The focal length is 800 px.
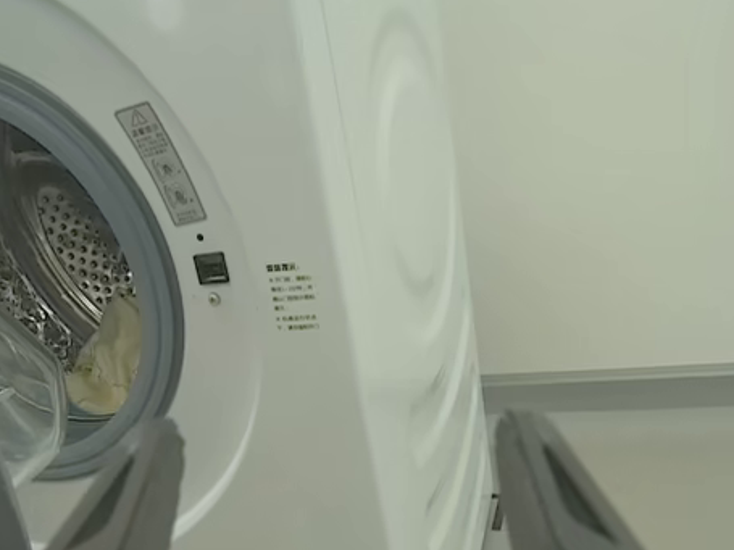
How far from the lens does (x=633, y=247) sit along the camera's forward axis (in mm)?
1098

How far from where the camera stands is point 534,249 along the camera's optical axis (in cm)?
112.7

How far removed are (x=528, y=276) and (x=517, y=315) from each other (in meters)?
0.061

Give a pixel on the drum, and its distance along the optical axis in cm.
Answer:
(25, 223), 85.0 cm

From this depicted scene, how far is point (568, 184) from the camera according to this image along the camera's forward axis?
1.090 metres

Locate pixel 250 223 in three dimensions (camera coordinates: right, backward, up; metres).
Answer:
(-0.071, -0.494, 0.031)

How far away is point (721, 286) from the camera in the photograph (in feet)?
3.585

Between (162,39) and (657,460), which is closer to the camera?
(162,39)

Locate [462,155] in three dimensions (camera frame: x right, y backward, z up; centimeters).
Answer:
(13.0, -110.5, 16.1)

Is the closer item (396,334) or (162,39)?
(162,39)

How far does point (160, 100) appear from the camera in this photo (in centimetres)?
49.6

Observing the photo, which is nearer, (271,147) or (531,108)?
(271,147)

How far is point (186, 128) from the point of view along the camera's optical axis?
485 millimetres

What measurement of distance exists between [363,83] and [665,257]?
2.264 ft

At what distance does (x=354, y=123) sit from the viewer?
524 mm

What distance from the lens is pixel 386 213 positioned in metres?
0.585

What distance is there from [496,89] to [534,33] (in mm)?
83

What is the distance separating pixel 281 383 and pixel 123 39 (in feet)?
0.768
